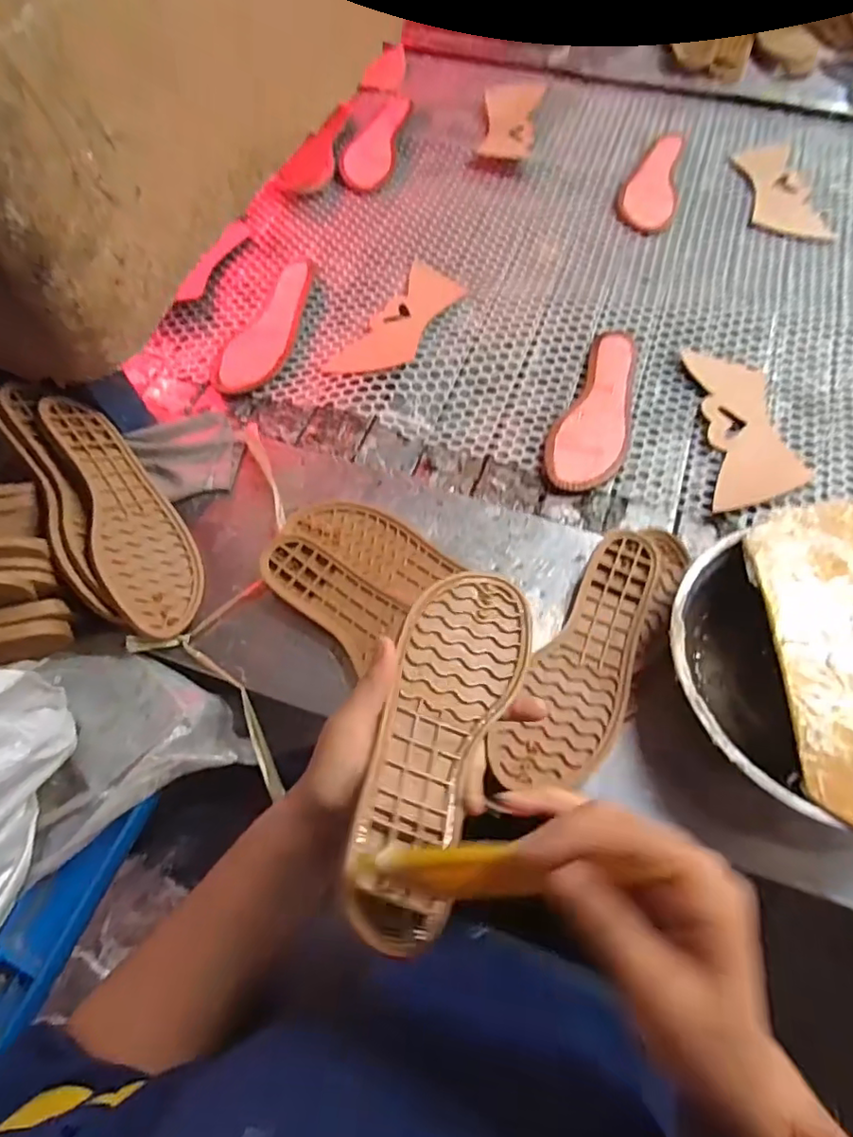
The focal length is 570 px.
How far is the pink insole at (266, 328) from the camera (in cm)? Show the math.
Edge pixels: (312, 264), (218, 388)
Physical span ≈ 18.6 cm
Span in the image = √((312 - 218)² + (388 - 264)²) = 156 px
Depth = focal length · physical span / span in the image = 570 · 18.6 / 156 = 68.0 cm
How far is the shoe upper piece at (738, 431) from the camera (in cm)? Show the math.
Edge pixels: (691, 350), (726, 513)
Physical span ≈ 17.5 cm
Span in the image = √((726 - 691)² + (513 - 350)²) = 167 px
Depth = focal length · physical span / span in the image = 570 · 17.5 / 167 = 59.7 cm
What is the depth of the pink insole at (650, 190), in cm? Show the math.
Edge pixels: (661, 136), (650, 234)
Physical span ≈ 13.8 cm
Span in the image = √((661 - 650)² + (234 - 136)²) = 99 px
Depth = focal length · physical span / span in the image = 570 · 13.8 / 99 = 79.5 cm
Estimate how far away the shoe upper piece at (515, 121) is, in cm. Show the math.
Edge pixels: (517, 82), (507, 162)
Physical span ≈ 12.3 cm
Span in the image = √((517 - 507)² + (162 - 82)²) = 81 px
Depth = focal length · physical span / span in the image = 570 · 12.3 / 81 = 86.6 cm
